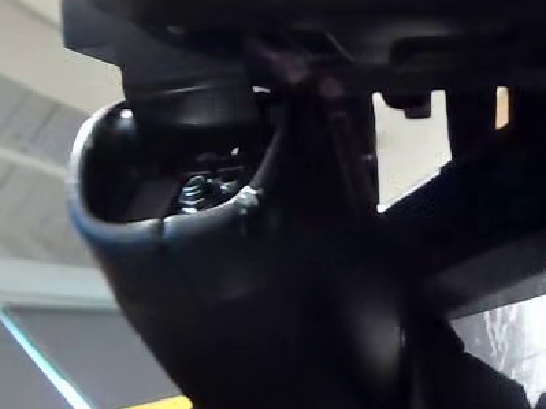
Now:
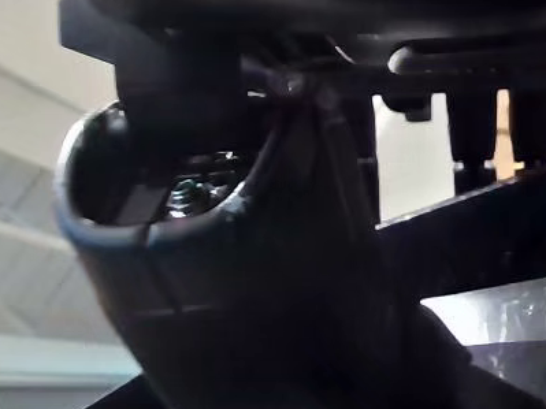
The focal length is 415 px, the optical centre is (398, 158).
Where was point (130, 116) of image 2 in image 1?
on the gripper
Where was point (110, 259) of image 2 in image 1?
on the gripper
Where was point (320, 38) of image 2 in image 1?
on the gripper
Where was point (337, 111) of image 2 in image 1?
on the gripper
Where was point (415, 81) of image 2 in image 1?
on the gripper
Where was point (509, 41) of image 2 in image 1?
on the gripper
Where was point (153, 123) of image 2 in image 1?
on the gripper
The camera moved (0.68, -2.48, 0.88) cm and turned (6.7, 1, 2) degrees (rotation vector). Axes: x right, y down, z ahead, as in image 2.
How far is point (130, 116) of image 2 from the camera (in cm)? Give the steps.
Same point in image 1: it moves with the camera, so can't triangulate
Estimated depth: about 5.9 cm
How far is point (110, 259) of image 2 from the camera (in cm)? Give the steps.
Same point in image 1: it moves with the camera, so can't triangulate
Estimated depth: about 5.0 cm
